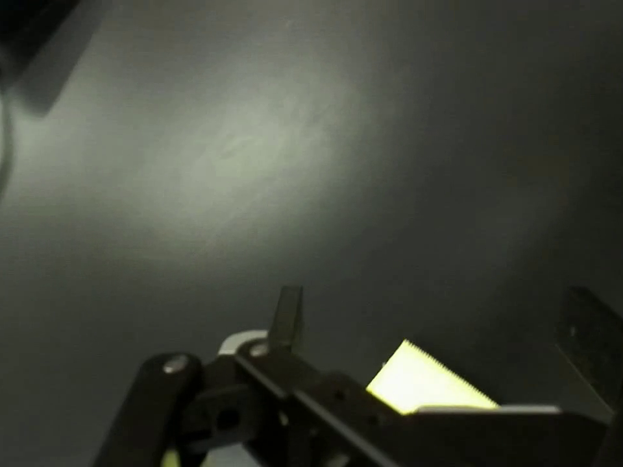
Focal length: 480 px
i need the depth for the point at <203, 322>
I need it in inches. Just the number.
14.5
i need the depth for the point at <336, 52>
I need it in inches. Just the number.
14.4
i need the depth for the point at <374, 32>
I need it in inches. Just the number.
14.0
